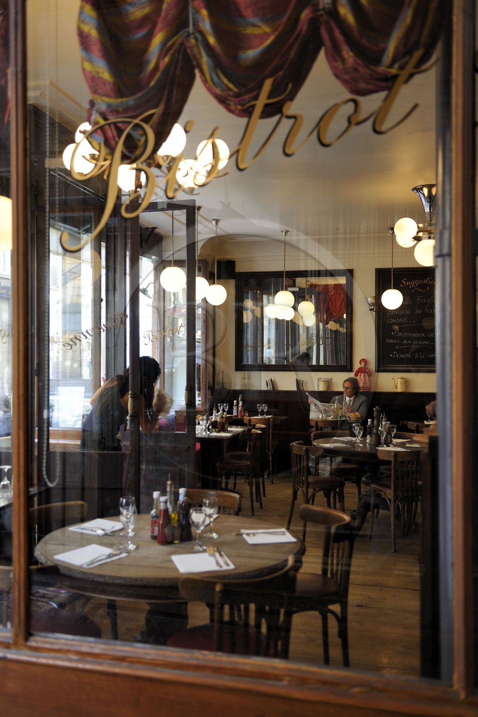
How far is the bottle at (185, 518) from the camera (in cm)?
283.5
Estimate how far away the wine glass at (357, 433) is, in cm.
634.2
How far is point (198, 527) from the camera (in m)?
2.74
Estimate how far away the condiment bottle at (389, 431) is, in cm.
591.0
